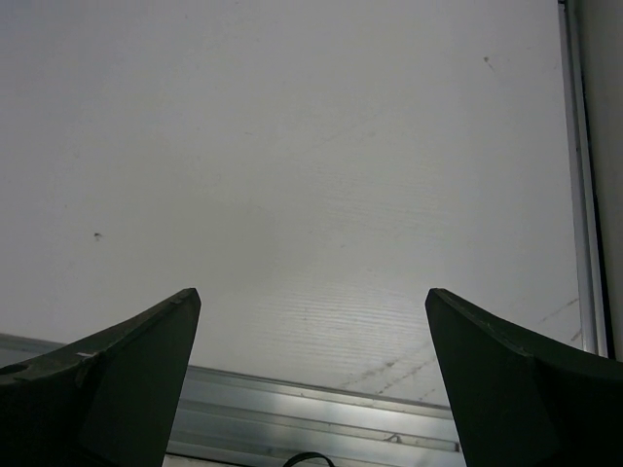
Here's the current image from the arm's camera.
> the depth at the spot at (607, 360)? Roughly is fine. Say it as you would aloud.
seventy-four millimetres
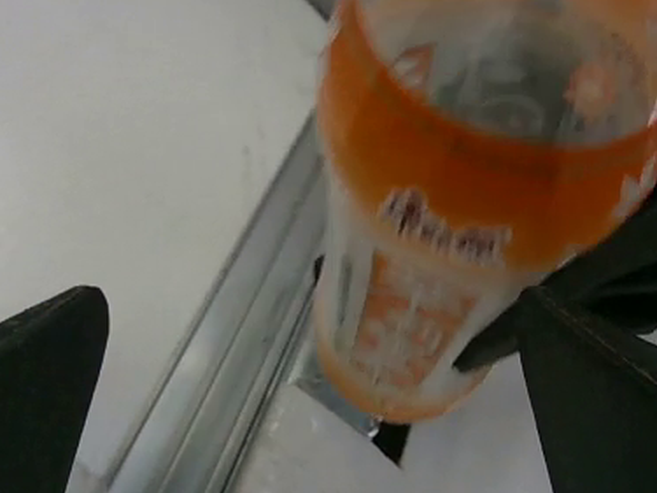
> the depth at the spot at (396, 455)? Roughly is fine. Say it as you would aloud.
five hundred forty-two millimetres
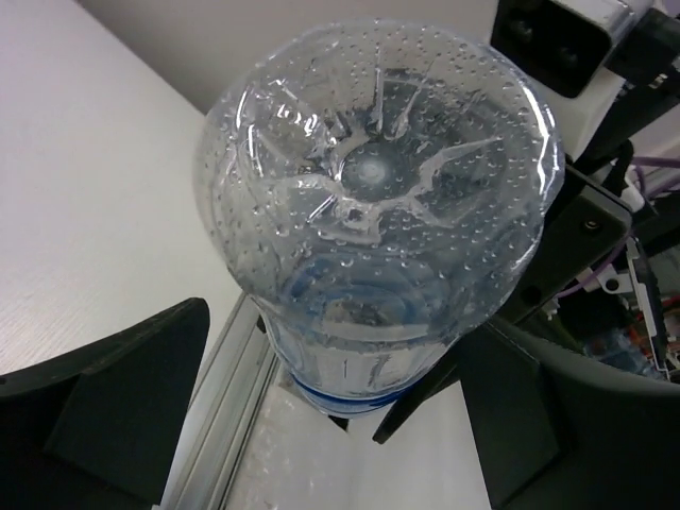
> the depth at the spot at (192, 109)? Roughly is fine. Say it as you would aloud.
six hundred forty-four millimetres
